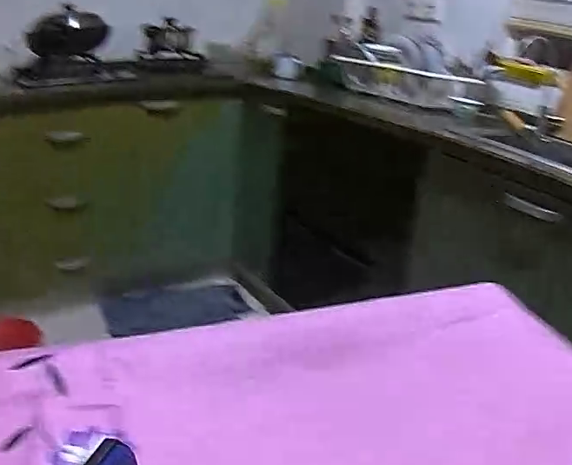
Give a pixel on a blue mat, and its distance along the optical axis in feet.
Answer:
(177, 307), 6.2 ft
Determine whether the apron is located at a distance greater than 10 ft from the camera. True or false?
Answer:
no apron in this image
